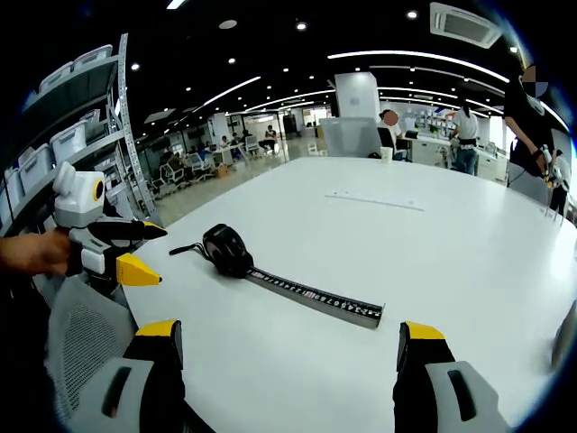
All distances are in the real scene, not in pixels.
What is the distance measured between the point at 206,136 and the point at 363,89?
190.08 inches

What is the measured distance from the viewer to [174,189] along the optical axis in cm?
427.5

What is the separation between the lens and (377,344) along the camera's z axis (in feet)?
0.58

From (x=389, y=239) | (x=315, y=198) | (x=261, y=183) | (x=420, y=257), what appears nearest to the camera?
(x=420, y=257)

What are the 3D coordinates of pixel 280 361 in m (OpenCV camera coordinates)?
(-0.012, 0.151, 0.181)

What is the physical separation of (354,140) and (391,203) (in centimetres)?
92.1

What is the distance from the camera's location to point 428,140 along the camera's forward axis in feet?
6.97

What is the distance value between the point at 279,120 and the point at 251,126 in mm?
856

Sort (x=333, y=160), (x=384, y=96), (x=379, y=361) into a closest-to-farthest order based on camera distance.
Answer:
(x=379, y=361) → (x=333, y=160) → (x=384, y=96)

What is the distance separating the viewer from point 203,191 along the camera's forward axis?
3.64 m

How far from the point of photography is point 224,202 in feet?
2.19

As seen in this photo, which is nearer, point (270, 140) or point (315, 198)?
point (315, 198)

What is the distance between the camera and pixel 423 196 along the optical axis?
0.47 meters

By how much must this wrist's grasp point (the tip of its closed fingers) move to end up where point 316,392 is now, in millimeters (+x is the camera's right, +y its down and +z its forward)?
(23, 106, 16)

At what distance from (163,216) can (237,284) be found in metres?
3.40

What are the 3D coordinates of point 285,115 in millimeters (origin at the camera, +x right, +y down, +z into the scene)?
(-167, -3340, 4922)

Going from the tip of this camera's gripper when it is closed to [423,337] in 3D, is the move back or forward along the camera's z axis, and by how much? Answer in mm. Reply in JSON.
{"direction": "back", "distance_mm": 53}

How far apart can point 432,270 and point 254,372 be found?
302mm

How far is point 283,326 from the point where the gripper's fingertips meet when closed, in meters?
0.12

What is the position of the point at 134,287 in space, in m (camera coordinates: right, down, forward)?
(-0.367, 0.136, 0.322)

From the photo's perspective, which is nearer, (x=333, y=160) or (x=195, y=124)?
(x=333, y=160)

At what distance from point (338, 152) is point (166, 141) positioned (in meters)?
5.71

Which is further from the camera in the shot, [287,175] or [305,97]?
[305,97]

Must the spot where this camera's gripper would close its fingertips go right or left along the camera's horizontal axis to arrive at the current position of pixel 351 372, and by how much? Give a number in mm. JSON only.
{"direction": "right", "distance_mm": 60}

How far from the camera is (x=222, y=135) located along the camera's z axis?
505.6 cm

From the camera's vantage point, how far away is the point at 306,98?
4.73 meters

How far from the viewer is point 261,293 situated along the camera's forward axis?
0.915 feet
